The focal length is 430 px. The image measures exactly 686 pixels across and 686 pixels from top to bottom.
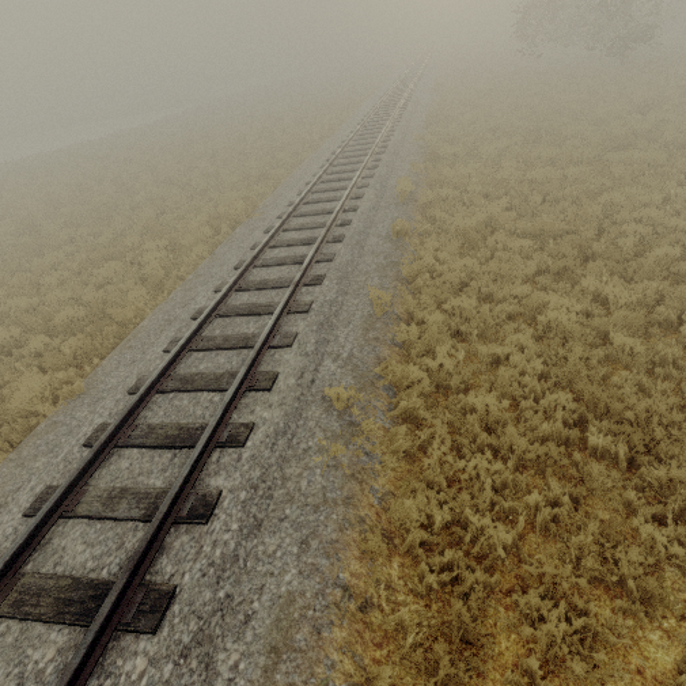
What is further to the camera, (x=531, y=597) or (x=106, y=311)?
(x=106, y=311)

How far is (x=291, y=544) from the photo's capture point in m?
4.85

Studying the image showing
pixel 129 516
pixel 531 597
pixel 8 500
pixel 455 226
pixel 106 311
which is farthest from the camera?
pixel 455 226

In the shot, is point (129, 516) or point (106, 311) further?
point (106, 311)

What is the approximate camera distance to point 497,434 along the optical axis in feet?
19.2

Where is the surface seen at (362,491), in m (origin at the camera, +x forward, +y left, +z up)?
(5.34, -0.25, -1.79)

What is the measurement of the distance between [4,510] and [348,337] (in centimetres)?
532

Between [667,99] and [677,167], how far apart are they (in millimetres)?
9222

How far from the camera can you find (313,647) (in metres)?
4.05

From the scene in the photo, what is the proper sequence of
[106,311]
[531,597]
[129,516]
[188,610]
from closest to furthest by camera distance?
[531,597], [188,610], [129,516], [106,311]

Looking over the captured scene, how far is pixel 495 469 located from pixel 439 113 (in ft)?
77.7

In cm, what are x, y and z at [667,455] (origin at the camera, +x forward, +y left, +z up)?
(490, -387, -134)

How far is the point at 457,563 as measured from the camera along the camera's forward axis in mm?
4666

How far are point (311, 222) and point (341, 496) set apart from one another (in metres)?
8.91

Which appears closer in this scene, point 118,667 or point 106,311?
point 118,667

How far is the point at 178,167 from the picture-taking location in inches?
889

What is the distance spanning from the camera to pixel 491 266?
8808 millimetres

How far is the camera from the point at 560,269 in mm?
8385

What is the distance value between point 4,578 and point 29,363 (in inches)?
243

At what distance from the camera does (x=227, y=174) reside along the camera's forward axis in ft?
65.9

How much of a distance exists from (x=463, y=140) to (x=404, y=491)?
52.0 ft

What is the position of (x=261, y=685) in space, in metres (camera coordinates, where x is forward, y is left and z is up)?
(3.87, 0.68, -2.92)

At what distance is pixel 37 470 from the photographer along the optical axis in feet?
21.9
